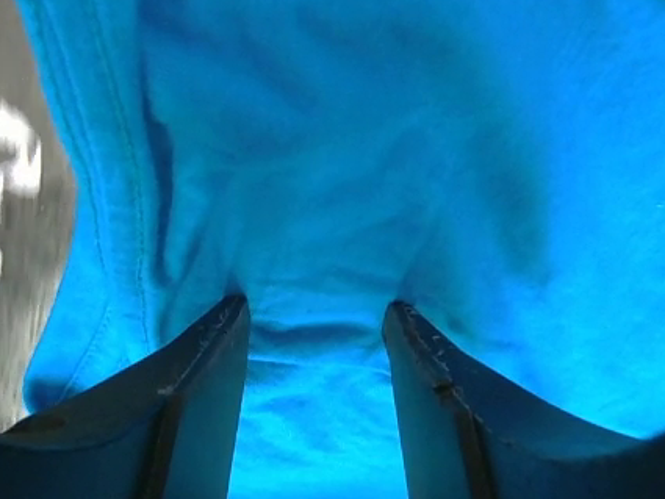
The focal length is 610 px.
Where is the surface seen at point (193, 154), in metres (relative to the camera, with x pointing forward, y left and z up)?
(0.123, 0.028, 0.019)

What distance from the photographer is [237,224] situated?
0.435 feet

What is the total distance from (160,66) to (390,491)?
0.14 m

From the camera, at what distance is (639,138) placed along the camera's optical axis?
0.12m

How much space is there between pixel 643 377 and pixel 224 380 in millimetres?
106

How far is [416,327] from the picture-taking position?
124 mm

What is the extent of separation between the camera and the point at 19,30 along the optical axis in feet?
0.38

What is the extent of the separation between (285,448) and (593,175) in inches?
4.30

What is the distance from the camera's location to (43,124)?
12.7 centimetres

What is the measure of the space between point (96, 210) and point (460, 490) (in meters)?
0.09

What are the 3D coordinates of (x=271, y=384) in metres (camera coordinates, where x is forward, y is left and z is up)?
(0.159, 0.016, -0.035)

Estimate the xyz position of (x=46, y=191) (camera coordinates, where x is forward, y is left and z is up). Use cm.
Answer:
(13.7, 6.5, 1.3)

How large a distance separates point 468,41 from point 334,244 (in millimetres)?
51

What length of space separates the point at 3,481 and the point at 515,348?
12.6cm

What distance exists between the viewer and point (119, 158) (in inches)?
4.78

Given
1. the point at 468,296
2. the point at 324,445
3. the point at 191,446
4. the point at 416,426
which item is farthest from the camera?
the point at 324,445

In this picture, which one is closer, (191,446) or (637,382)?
(191,446)

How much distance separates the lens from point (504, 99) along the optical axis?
11.5cm

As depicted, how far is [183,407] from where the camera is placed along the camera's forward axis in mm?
89

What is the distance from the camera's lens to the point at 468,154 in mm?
122

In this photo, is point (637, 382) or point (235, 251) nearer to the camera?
point (235, 251)

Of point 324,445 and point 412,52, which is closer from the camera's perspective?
point 412,52

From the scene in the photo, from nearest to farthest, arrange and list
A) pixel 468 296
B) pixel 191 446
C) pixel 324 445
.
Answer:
pixel 191 446 → pixel 468 296 → pixel 324 445
